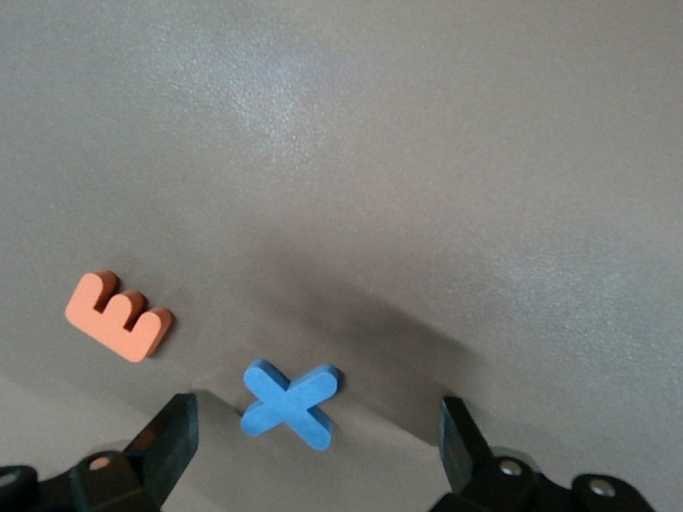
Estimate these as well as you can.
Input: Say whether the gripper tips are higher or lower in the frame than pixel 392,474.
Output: Higher.
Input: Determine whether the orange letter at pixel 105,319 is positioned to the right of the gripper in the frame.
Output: No.
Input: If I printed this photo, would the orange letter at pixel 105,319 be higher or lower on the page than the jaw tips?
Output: Higher.
